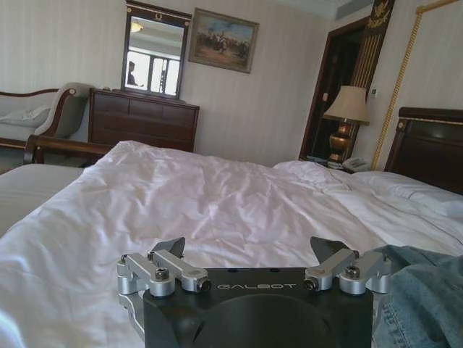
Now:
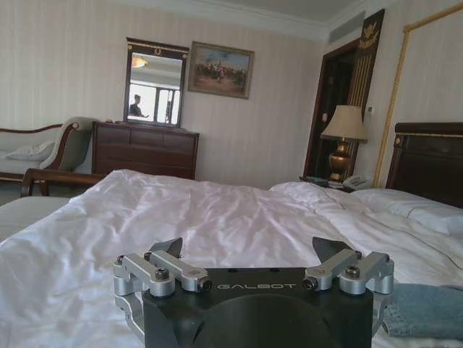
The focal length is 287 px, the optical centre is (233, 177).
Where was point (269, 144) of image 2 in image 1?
[268, 121]
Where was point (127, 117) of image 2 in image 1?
[124, 85]
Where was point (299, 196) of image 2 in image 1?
[304, 175]
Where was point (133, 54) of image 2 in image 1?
[132, 17]
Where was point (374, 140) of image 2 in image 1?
[375, 123]
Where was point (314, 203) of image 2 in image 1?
[320, 183]
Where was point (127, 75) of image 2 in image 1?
[126, 40]
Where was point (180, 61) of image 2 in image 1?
[181, 28]
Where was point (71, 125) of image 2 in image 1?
[68, 91]
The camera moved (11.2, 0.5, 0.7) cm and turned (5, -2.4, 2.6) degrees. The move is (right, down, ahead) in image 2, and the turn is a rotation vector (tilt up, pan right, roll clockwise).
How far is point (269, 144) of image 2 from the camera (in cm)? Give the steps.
In image 1: (268, 121)
Lens distortion: small
Corrected for the turn = (268, 121) rotated by (-5, 2.4, -2.6) degrees = (278, 145)
Disparity in x = 278 - 269 = 9 px, too small to triangulate
Depth by eye ≈ 378.3 cm
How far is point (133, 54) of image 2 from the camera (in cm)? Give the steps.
In image 1: (132, 17)
Lens distortion: small
Corrected for the turn = (132, 17) rotated by (-5, 2.4, -2.6) degrees = (143, 54)
Disparity in x = 143 - 133 = 10 px
Pixels from centre = 143 - 233 = -90 px
Depth = (focal length × move right - pixels from centre × move ahead) / disparity = (287 × 11.2 - (-90) × 0.7) / 10 = (3214.4 - (-63)) / 10 = 3277.4 / 10 = 327.7 cm
